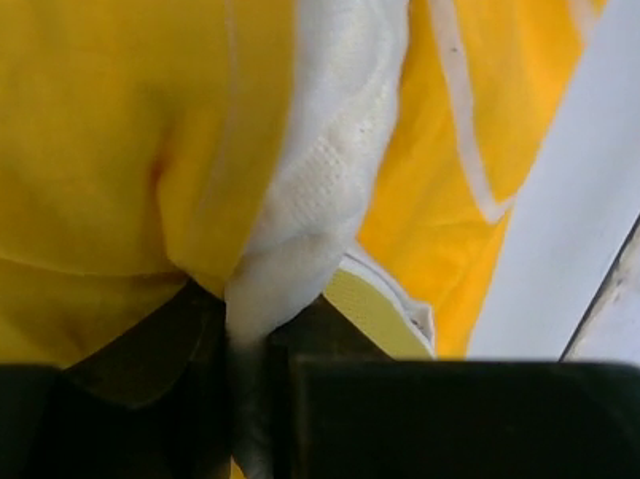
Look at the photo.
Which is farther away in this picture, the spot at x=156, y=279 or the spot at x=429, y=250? the spot at x=429, y=250
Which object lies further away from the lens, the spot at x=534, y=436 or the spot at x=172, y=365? the spot at x=172, y=365
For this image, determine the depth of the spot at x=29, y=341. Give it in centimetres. 13.3 cm
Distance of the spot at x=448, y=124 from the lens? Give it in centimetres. 18.0 cm
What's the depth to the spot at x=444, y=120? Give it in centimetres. 17.8 cm
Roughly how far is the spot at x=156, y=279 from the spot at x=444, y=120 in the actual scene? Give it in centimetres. 9.5 cm
